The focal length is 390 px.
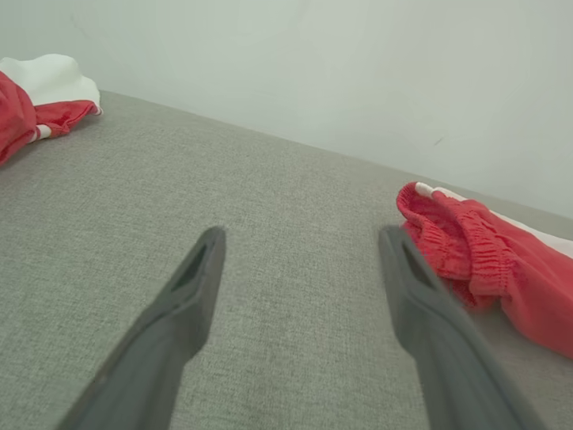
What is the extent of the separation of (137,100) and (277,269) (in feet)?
1.031

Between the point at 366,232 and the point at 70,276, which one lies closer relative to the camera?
the point at 70,276

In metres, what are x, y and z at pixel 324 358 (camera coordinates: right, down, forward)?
(0.022, 0.080, 0.212)

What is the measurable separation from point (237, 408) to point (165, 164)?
0.216 m

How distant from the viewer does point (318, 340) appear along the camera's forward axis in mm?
220

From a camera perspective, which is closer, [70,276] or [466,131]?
[70,276]

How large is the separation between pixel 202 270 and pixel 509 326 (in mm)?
255

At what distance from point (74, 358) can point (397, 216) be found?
0.270 m

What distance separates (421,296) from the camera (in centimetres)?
7.9

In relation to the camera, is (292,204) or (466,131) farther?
(466,131)

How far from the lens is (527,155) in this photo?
629 mm

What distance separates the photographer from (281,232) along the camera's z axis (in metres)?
0.289

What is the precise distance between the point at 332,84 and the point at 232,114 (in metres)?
0.168

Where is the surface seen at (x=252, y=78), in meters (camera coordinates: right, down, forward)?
(-0.050, -0.211, 0.613)

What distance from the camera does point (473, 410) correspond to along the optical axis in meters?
0.059

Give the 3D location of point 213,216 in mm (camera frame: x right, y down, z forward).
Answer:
(-52, 1, 288)

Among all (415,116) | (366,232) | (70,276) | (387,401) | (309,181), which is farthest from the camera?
(415,116)

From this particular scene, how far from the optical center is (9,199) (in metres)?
0.261

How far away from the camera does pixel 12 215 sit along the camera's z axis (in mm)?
249

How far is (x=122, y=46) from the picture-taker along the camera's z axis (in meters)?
0.608

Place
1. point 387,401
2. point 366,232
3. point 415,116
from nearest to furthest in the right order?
point 387,401
point 366,232
point 415,116

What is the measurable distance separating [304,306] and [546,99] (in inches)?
22.60

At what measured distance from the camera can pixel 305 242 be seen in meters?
0.286
